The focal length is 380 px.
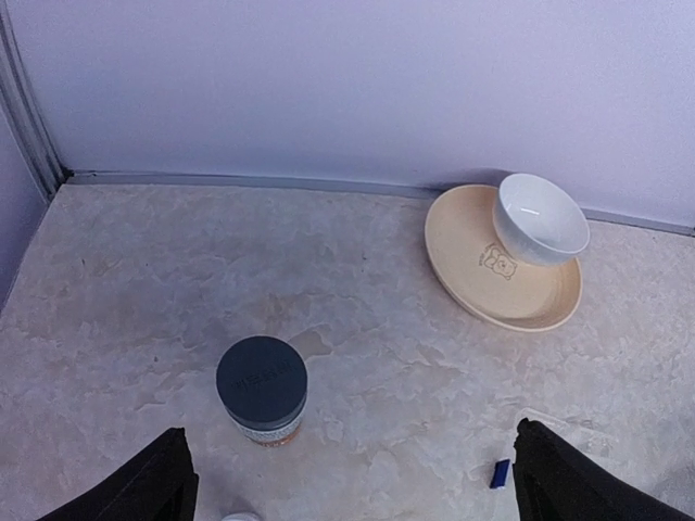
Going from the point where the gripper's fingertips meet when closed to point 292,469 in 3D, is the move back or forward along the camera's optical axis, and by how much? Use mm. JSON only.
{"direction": "forward", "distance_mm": 172}

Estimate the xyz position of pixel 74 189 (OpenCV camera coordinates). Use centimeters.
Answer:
(-34.5, -9.0, 39.2)

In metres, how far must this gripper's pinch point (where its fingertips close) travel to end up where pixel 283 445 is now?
0.212

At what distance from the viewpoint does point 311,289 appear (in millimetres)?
365

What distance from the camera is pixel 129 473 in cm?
6.6

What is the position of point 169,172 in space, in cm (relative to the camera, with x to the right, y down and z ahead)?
(-23.2, -11.5, 45.4)

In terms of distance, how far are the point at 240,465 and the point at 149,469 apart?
0.734 feet

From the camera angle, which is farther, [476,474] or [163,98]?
[163,98]

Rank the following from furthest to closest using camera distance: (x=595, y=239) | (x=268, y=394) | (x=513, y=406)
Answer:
(x=595, y=239), (x=513, y=406), (x=268, y=394)

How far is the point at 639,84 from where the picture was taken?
1.145ft

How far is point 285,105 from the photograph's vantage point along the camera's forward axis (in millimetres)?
390

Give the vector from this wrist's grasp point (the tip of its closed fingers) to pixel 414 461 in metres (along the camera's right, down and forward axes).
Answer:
(0.052, 0.114, 0.188)

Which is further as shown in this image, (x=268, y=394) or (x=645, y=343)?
(x=645, y=343)

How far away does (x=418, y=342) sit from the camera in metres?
0.347

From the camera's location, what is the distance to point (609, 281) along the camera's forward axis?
43.3cm

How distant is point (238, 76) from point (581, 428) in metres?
0.502

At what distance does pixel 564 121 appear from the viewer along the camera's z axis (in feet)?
1.331

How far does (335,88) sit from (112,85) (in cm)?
25.1

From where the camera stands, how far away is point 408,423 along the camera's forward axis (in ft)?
0.988

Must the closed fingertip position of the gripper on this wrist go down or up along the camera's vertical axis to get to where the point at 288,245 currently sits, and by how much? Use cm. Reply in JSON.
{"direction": "up", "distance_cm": 6.6}

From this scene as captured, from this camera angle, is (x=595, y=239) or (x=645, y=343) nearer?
(x=645, y=343)

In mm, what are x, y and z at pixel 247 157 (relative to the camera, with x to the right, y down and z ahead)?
(-124, -125, 445)

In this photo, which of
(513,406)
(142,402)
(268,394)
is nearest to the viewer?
(268,394)

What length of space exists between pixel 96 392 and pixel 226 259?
0.593 feet

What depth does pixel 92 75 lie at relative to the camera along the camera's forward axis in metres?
0.325

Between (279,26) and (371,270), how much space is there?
0.852ft

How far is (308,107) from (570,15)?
0.304 meters
